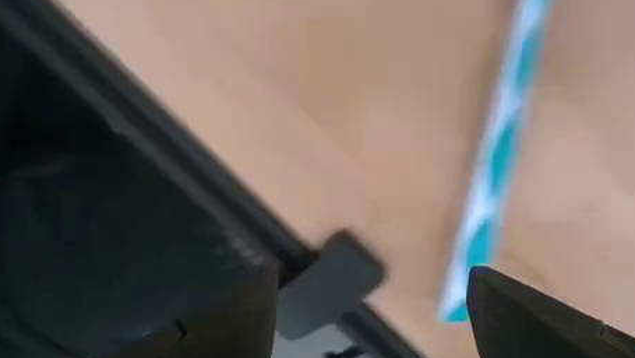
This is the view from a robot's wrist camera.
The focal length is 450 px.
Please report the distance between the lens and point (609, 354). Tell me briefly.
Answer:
Relative to the camera, point (609, 354) sits at a depth of 6.1 cm.
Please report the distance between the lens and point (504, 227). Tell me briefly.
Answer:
Relative to the camera, point (504, 227) sits at a depth of 15.4 cm.
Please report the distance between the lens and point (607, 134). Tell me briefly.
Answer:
Relative to the camera, point (607, 134) sits at a depth of 13.3 cm.
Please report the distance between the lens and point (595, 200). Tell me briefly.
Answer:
Relative to the camera, point (595, 200) sits at a depth of 14.3 cm.
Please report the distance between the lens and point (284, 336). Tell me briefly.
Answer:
Relative to the camera, point (284, 336) sits at a depth of 18.8 cm.
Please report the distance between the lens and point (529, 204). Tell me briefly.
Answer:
Relative to the camera, point (529, 204) sits at a depth of 14.8 cm.
